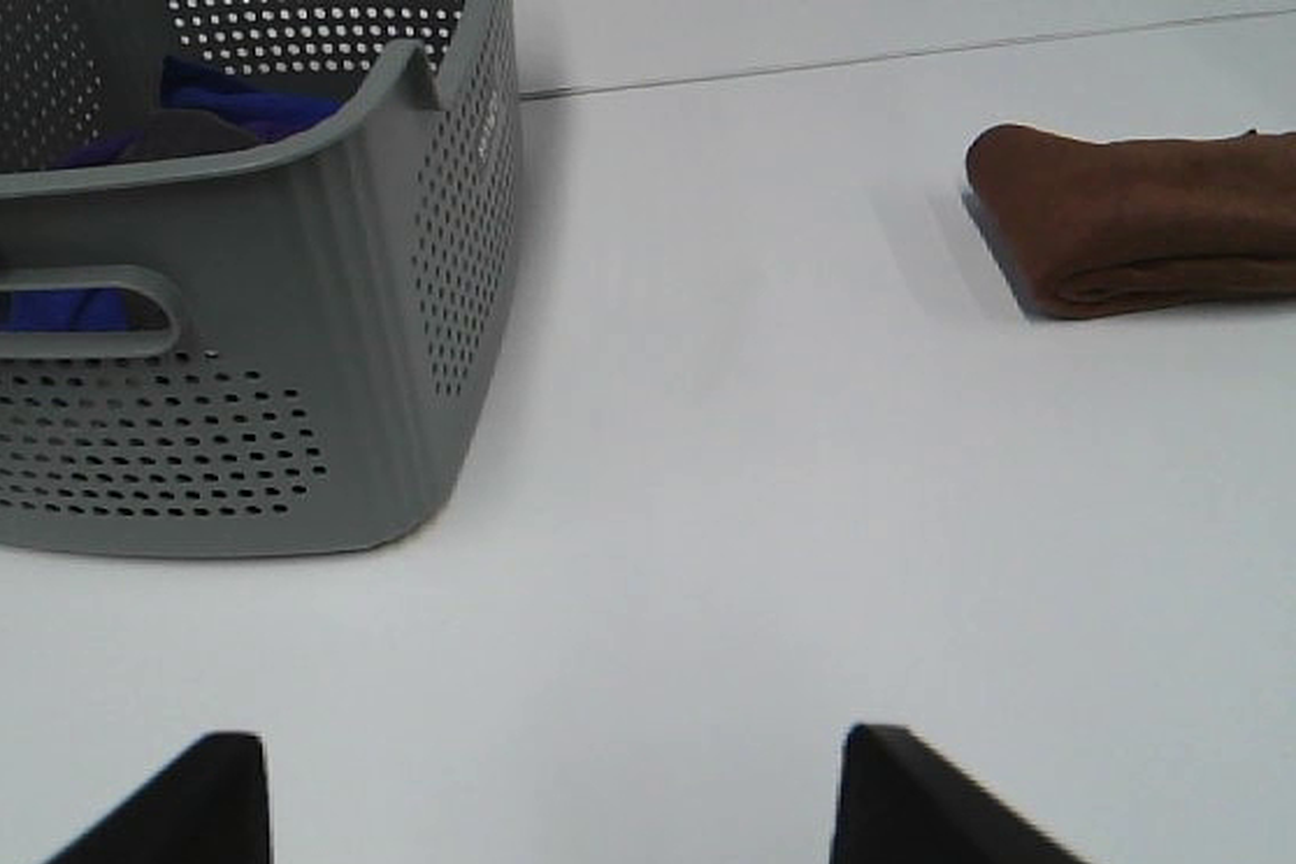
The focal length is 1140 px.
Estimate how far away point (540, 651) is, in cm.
42.8
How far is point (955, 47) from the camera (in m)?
0.686
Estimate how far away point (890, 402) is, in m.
0.500
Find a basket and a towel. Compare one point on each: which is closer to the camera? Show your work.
Basket: at (207, 349), depth: about 37.5 cm
Towel: at (1134, 221), depth: about 49.7 cm
Depths: 37.5 < 49.7
Answer: basket
